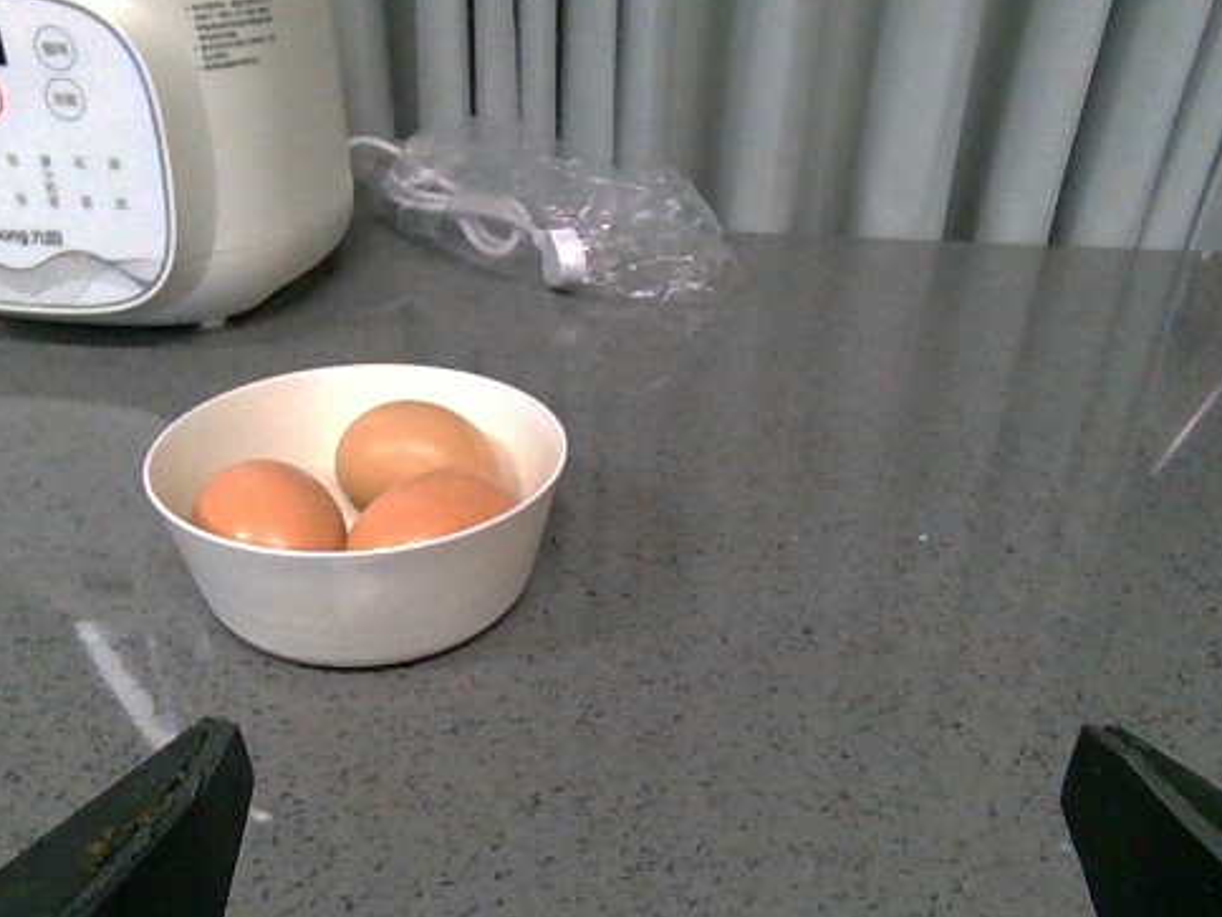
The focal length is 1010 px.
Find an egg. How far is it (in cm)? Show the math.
Pixel: (261, 501)
Edges: (201, 493), (339, 513)
Size in pixels = √((339 − 201)² + (513 − 493)²) = 139 px
Actual size ≈ 3.8 cm
Distance = focal length × actual size ÷ size in pixels = 1010 × 3.8 ÷ 139 = 27.6 cm
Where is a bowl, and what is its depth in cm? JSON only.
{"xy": [400, 602], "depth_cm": 25.4}
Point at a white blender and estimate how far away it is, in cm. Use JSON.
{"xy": [87, 97], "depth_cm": 40.6}
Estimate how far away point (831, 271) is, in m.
0.61
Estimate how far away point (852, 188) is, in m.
0.70
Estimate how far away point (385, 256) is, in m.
0.61
